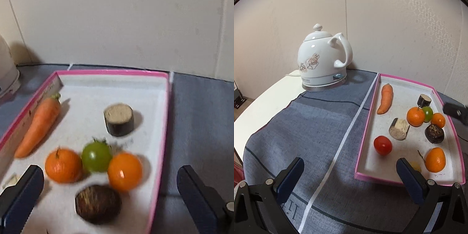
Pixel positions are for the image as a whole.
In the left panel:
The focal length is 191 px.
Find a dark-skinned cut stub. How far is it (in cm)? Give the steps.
Location: (119, 119)
Edge pixels: (116, 103), (122, 136)
Span in the image = sqrt((122 - 116)^2 + (136 - 103)^2) = 34 px
Real span ≈ 4.0 cm
Distance from the camera = focal length * real span / span in the image = 191 * 4.0 / 34 = 22.5 cm
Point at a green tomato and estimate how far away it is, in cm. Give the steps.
Location: (97, 156)
Edge pixels: (94, 172), (98, 139)
Span in the image = sqrt((98 - 94)^2 + (172 - 139)^2) = 33 px
Real span ≈ 3.4 cm
Distance from the camera = focal length * real span / span in the image = 191 * 3.4 / 33 = 19.7 cm
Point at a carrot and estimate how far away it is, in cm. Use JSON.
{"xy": [39, 127], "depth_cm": 23.7}
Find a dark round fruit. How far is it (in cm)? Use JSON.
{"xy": [98, 203], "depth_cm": 15.0}
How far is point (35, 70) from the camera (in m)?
0.398
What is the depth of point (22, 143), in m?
0.225
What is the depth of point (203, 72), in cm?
28.8
